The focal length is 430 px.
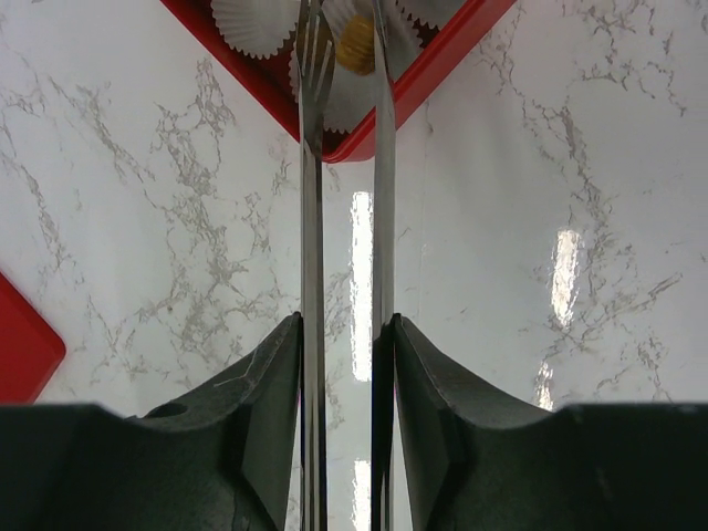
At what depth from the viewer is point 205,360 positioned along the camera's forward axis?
0.352m

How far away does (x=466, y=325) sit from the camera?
27.8 centimetres

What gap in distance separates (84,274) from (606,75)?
40.8 cm

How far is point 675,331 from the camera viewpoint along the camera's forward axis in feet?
0.791

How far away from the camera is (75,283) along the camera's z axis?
37.7 centimetres

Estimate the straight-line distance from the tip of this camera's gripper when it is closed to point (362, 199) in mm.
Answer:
145

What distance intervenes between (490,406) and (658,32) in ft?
0.771

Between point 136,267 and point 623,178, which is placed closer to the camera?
point 623,178

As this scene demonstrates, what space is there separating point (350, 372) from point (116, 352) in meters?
0.219

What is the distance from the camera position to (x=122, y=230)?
34.7 centimetres

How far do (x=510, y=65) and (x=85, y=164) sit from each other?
31.9 cm

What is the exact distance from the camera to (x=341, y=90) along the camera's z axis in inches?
10.09

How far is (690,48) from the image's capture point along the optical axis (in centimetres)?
21.0

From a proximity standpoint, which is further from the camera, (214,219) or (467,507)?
(214,219)

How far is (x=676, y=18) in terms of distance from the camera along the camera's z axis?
20.9 centimetres

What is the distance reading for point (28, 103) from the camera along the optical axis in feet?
1.134

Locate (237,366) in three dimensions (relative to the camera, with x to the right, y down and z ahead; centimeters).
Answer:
(-2.7, 2.3, 10.0)

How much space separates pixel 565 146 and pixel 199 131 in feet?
0.778

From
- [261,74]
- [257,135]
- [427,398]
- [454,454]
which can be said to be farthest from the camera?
[257,135]

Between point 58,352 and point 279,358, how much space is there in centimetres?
39.6

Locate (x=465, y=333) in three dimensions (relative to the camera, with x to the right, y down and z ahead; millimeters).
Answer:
(73, 43, 279)

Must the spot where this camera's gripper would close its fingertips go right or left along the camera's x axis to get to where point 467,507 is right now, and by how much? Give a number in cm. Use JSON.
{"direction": "right", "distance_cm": 1.9}

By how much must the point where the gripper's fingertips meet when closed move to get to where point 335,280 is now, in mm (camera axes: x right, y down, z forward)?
(-9, -11, 149)

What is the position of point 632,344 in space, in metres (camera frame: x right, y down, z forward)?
(0.163, 0.046, 0.250)

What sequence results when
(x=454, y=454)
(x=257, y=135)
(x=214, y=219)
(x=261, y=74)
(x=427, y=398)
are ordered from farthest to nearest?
(x=214, y=219)
(x=257, y=135)
(x=261, y=74)
(x=427, y=398)
(x=454, y=454)

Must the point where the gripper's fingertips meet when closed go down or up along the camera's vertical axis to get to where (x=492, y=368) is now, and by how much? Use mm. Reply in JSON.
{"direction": "down", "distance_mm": 46}

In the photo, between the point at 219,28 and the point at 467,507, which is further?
the point at 219,28
